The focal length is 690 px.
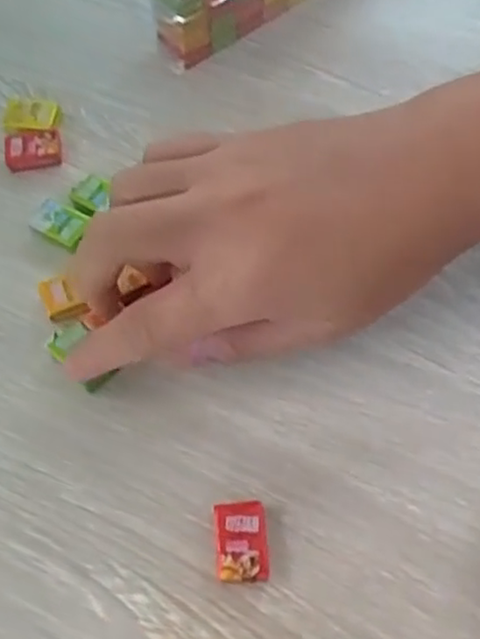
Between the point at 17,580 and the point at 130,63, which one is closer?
the point at 17,580

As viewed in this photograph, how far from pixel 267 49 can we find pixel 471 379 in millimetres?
198

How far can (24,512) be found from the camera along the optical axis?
25.1 cm

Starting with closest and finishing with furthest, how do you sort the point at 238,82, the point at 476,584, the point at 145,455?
the point at 476,584, the point at 145,455, the point at 238,82

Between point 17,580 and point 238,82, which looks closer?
point 17,580

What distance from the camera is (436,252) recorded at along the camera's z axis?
253 millimetres

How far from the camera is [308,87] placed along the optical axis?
34.4cm

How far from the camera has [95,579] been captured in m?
0.239

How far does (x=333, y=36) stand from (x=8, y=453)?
0.840ft

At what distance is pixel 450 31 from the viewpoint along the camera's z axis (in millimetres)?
363

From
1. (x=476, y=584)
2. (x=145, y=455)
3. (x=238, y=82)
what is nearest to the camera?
(x=476, y=584)

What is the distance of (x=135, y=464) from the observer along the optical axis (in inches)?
10.12

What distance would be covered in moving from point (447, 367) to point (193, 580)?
124mm

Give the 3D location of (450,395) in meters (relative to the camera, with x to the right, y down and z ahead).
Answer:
(0.080, 0.029, 0.266)

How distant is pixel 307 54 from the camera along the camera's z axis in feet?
1.157

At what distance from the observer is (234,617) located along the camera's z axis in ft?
0.763

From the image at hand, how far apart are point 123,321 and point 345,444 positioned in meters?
0.093

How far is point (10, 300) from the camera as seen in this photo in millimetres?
290

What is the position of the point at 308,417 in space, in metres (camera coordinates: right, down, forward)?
(0.026, 0.037, 0.264)

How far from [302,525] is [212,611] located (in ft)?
0.137

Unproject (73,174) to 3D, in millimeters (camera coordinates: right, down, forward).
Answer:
(-78, -68, 322)

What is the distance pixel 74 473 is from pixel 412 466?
0.405 feet

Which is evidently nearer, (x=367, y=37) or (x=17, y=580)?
(x=17, y=580)
